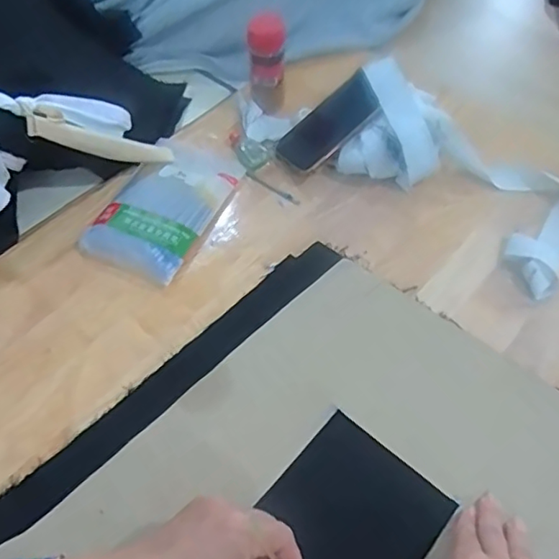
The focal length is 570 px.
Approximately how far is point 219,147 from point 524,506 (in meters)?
0.470

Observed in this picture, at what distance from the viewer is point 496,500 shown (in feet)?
1.417

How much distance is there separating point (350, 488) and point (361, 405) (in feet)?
0.218

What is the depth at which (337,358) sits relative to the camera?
49.6 cm

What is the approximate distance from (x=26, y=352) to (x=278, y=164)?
1.073ft

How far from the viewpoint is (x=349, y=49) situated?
0.782m

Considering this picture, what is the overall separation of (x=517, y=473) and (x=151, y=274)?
0.366m

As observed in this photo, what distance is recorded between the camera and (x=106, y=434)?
473mm

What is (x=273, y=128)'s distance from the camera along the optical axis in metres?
0.678

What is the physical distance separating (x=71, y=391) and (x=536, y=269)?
1.439 ft

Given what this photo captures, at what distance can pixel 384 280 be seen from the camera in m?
0.557

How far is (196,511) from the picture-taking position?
0.351m

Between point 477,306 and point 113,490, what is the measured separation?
35.8cm

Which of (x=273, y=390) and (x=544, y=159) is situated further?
(x=544, y=159)

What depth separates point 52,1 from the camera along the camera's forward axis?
0.673 meters

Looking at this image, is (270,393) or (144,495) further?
(270,393)

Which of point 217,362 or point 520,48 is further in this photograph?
point 520,48

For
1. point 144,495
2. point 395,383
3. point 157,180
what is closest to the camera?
point 144,495

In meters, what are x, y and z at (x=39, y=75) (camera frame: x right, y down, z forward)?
(-0.294, -0.249, 0.702)

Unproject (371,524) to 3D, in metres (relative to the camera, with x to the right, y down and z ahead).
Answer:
(0.069, 0.183, 0.429)

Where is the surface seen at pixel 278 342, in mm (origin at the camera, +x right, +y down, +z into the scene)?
(-1, 56, 510)

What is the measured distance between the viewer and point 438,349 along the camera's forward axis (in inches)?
20.01

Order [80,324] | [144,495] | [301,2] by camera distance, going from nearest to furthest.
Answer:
1. [144,495]
2. [80,324]
3. [301,2]
